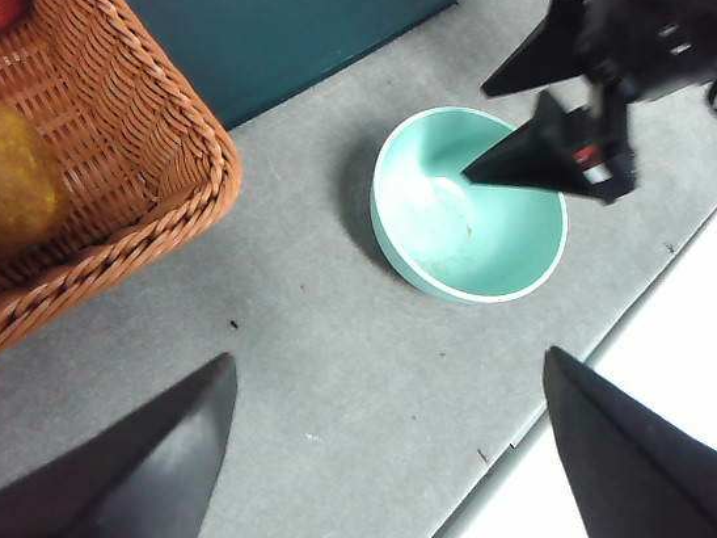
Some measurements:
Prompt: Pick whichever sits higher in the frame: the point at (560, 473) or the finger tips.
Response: The finger tips

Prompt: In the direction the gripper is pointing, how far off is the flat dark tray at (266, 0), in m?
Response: 0.324 meters

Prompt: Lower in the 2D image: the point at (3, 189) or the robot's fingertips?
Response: The robot's fingertips

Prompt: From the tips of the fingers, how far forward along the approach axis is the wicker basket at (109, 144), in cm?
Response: 21.6 centimeters

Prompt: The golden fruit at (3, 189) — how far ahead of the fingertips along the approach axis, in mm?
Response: 145 millimeters

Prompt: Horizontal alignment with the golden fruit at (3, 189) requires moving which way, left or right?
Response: Left

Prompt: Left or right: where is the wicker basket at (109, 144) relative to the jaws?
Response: Left

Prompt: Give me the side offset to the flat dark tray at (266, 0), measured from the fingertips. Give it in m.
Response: Left 0.086 meters

